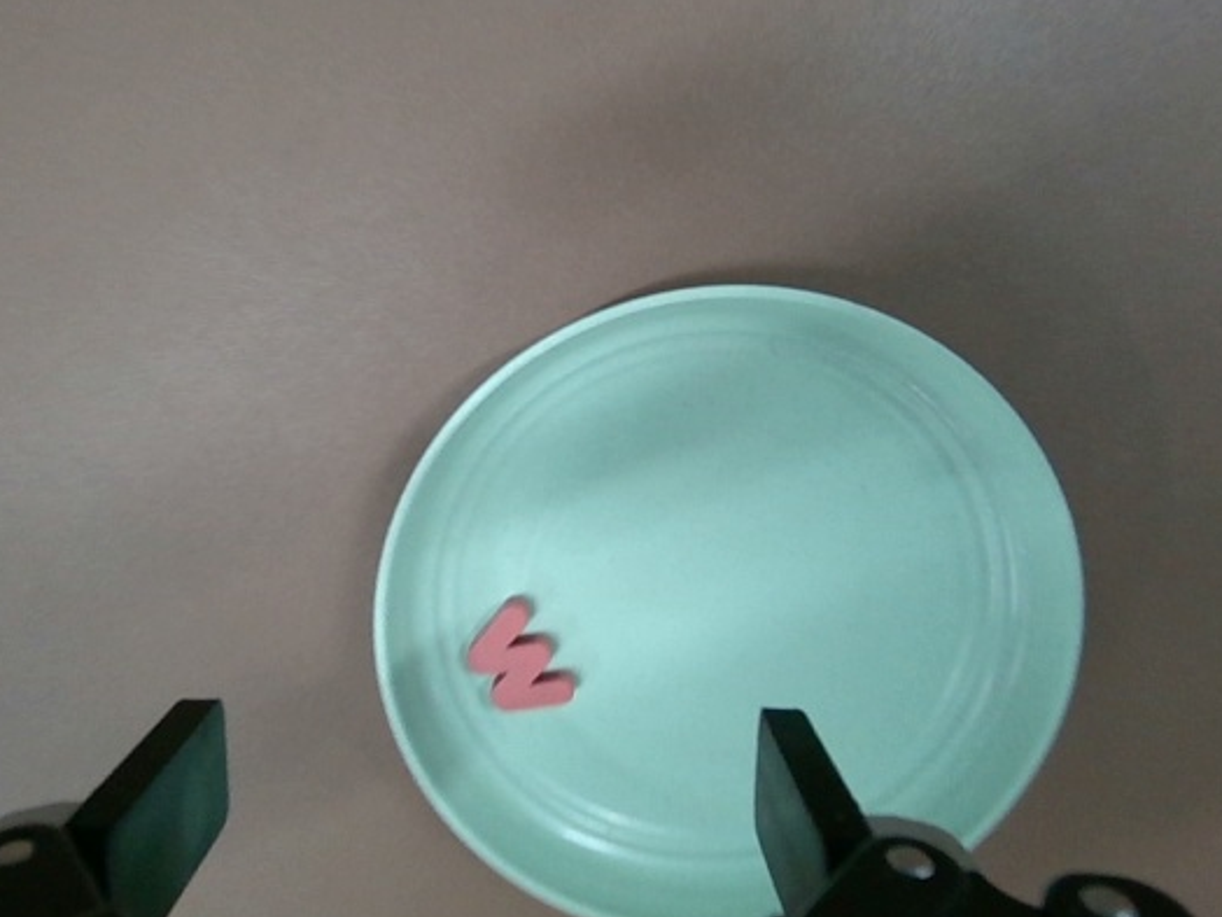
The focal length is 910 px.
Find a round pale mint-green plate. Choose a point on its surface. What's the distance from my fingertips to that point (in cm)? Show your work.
Where the fingertips would meet: at (493, 753), depth ≈ 16.4 cm
Round pale mint-green plate: at (754, 495), depth ≈ 27.0 cm
Ahead = object depth - fingertip depth = 27.0 - 16.4 = 10.6 cm
Right of the fingertips ≈ 7.1 cm
Down from the fingertips ≈ -3.7 cm
Total distance = √(ahead² + right² + down²) = √(10.6² + 7.1² + (-3.7)²) = 13.3 cm
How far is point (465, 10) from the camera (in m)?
0.250
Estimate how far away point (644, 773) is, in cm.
28.7
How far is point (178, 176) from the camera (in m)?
0.261
